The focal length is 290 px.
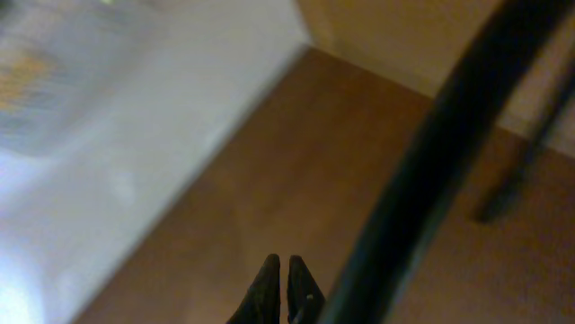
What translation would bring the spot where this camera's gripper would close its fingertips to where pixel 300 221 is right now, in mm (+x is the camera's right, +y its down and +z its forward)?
(14, 19, 168)

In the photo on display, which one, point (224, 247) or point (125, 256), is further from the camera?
point (125, 256)

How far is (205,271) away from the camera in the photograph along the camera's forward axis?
0.27 m

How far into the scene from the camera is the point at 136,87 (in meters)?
0.22

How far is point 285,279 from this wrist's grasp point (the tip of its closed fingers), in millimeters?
164

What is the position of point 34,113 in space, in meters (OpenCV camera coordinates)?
(-0.149, -0.028, 0.172)

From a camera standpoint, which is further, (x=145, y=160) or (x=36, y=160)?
(x=145, y=160)

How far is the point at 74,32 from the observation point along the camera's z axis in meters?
0.16

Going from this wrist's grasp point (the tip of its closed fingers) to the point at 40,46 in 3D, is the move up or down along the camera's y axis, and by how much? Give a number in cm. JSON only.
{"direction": "up", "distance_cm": 9.7}

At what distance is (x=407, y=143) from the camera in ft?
0.85

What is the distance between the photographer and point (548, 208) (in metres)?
0.20

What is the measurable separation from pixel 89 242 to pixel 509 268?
34.1 centimetres

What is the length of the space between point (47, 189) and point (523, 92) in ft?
1.18

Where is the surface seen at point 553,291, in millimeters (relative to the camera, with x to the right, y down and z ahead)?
(173, 84, 187)

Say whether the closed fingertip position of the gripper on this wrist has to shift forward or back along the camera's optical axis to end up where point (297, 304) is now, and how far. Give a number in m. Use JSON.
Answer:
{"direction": "back", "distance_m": 0.033}

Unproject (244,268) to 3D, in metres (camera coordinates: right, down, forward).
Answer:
(-0.036, 0.096, 0.262)

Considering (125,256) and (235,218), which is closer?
(235,218)

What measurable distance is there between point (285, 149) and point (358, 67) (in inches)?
4.65

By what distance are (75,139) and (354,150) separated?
0.736ft

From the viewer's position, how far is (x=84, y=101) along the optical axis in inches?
7.47

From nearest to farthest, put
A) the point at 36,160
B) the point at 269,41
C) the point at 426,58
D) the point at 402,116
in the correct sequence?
the point at 36,160 → the point at 426,58 → the point at 402,116 → the point at 269,41

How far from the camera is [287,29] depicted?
30.3 centimetres

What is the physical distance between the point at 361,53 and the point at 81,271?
1.154ft

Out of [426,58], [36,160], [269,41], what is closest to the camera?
[36,160]

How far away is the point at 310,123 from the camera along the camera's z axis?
0.984ft

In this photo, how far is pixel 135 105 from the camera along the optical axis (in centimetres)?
22.8

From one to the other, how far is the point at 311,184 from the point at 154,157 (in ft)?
0.48
